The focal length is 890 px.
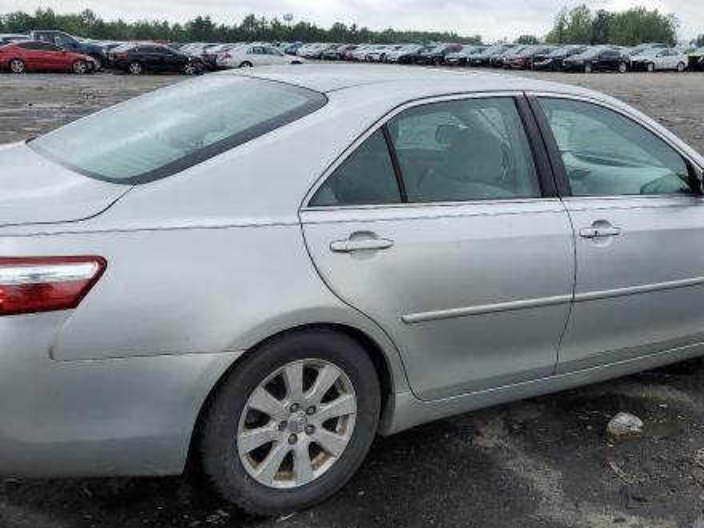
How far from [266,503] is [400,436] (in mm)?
986

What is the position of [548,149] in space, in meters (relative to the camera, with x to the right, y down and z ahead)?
(0.86, -0.50, 3.94)

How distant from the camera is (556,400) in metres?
4.49

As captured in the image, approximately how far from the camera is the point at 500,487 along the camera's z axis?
11.8 feet

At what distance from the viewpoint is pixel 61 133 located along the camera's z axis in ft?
13.0

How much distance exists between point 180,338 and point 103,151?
1.02 meters

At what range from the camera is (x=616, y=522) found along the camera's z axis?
336 centimetres

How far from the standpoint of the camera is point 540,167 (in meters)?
3.89

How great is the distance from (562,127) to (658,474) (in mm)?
1577

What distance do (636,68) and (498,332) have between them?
2149 inches

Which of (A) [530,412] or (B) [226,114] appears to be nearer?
(B) [226,114]

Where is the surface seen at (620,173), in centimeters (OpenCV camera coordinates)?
(127, -43, 425)

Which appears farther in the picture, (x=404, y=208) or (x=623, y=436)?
(x=623, y=436)

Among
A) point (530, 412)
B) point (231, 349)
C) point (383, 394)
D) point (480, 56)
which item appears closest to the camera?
point (231, 349)

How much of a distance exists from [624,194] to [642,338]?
2.25 ft

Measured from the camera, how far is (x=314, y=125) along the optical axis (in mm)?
3359

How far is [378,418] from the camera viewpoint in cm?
346

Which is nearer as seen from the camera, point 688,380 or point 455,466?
point 455,466

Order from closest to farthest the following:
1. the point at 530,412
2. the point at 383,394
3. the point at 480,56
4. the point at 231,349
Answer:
the point at 231,349 < the point at 383,394 < the point at 530,412 < the point at 480,56

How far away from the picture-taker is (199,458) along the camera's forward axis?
10.2ft

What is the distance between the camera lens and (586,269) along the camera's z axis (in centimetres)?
387

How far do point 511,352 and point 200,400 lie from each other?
1.42 metres

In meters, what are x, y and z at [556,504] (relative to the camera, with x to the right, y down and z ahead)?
(0.80, 0.94, 3.46)
